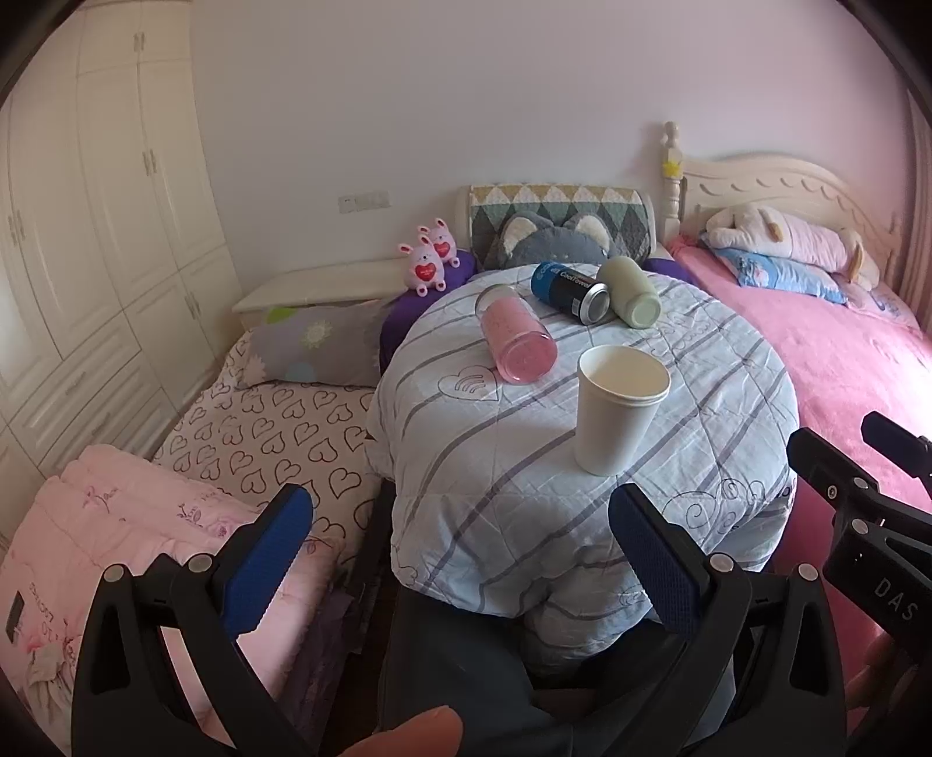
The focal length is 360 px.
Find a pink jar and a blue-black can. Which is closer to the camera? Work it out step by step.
Pink jar: pixel (522, 345), depth ≈ 36.2 cm
Blue-black can: pixel (568, 290), depth ≈ 46.9 cm
Compare the depths: 36.2 < 46.9
Closer to the camera: pink jar
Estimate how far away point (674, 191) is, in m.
1.080
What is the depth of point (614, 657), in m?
0.326
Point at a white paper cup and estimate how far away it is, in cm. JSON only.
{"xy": [622, 382], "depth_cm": 25.0}
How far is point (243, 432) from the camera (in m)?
1.018
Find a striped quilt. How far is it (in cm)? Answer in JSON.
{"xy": [500, 524], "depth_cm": 30.1}
